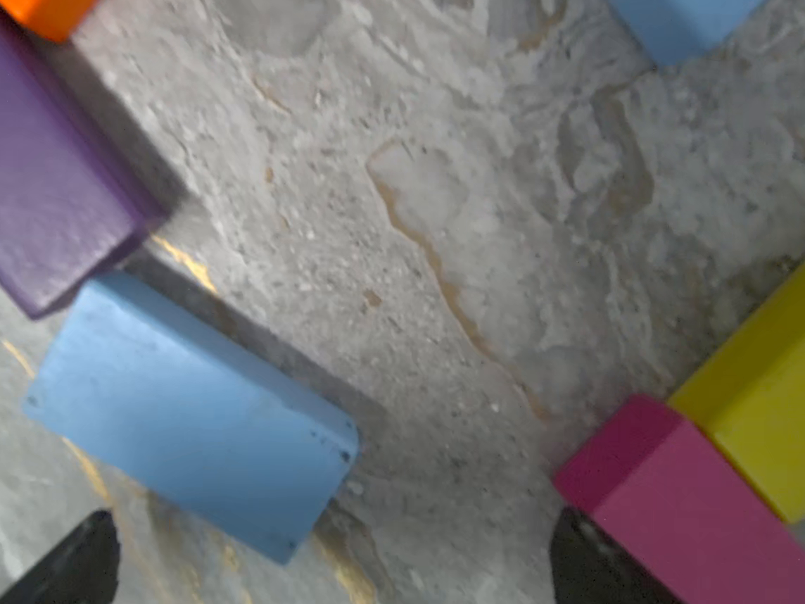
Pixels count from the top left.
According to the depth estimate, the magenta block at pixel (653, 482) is 10 cm from the camera.
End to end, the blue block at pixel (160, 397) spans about 6 cm.
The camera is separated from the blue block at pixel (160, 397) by 9 cm.
